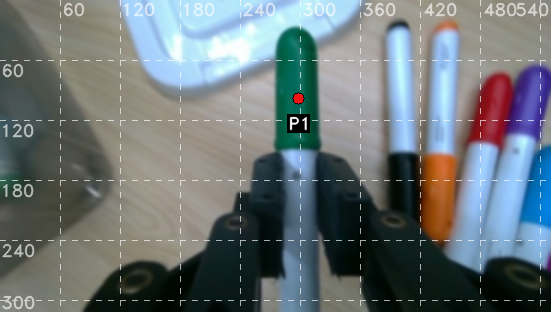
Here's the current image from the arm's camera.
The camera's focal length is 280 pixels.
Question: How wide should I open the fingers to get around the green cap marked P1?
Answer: 16 mm

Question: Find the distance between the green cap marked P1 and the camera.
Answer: 104 mm

